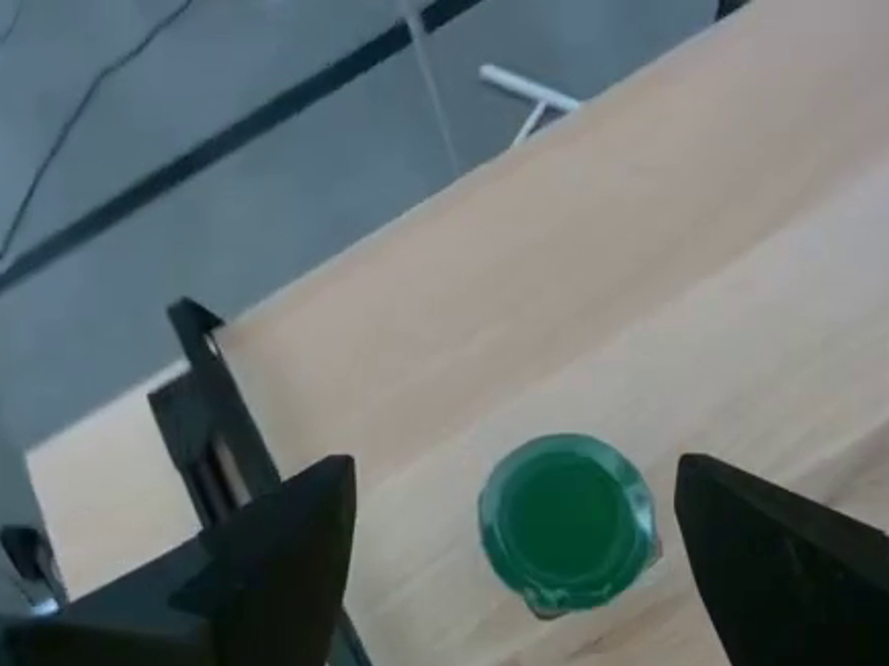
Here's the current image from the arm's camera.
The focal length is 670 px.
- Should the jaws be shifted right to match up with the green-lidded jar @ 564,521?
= Yes.
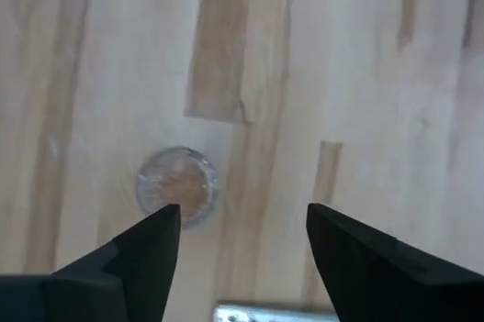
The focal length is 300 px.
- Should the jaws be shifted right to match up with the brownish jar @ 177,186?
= No.
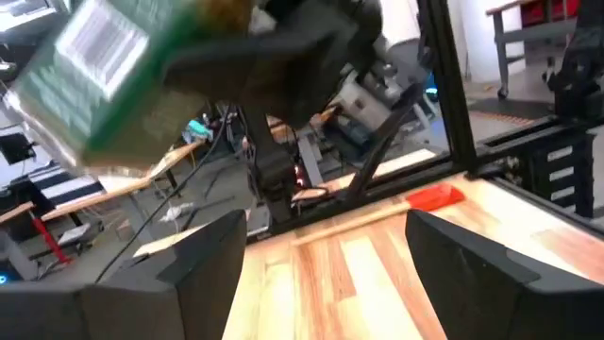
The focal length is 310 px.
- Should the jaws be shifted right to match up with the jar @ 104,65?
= No.
